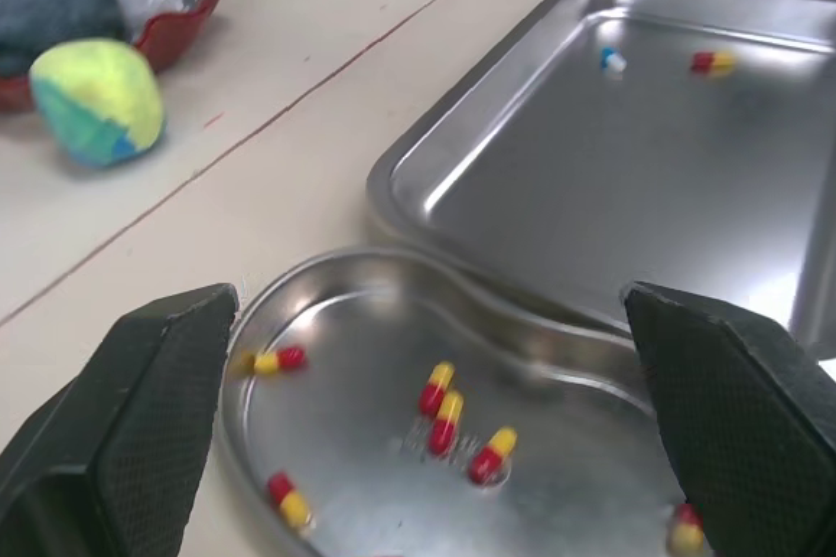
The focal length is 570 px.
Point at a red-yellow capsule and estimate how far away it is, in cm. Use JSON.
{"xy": [432, 394], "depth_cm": 20.5}
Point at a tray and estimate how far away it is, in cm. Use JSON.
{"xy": [573, 523], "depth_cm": 17.2}
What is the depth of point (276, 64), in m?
0.40
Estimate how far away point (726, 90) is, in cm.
32.6
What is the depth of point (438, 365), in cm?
21.5
